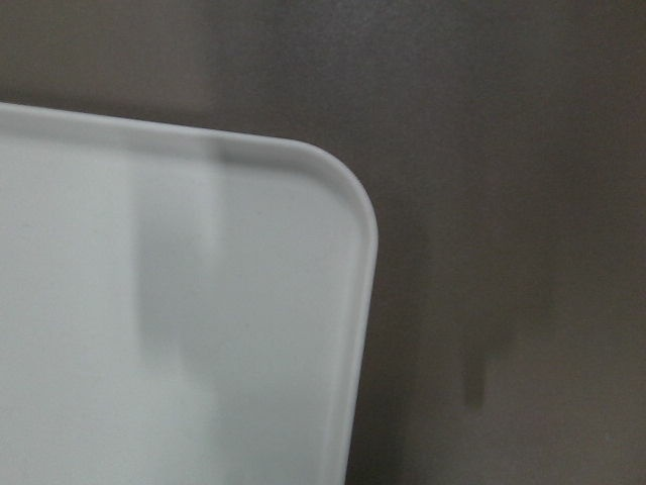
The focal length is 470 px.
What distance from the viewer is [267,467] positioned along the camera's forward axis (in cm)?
18.9

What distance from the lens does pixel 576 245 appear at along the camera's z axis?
0.175 m

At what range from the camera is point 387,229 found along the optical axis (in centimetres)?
17.9

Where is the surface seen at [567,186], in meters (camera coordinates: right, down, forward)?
(0.091, -0.020, 0.174)

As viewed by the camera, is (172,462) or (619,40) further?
(172,462)

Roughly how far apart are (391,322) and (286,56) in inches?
4.31

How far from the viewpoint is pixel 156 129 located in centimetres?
18.1

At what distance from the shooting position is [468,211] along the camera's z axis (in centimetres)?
17.7

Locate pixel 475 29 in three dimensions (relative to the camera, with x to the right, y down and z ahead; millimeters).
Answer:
(56, -77, 171)

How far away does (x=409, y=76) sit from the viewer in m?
0.174

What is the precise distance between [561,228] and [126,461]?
19.7cm

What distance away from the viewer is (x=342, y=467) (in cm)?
18.6

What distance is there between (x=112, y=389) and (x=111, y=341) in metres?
0.020

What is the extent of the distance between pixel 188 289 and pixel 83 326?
0.047 m

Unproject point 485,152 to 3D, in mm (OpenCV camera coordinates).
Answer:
(60, -33, 174)

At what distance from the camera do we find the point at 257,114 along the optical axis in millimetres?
178

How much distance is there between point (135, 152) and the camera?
18.2 cm

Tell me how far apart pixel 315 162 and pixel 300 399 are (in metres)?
0.093

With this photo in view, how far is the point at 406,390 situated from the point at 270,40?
14.4 centimetres
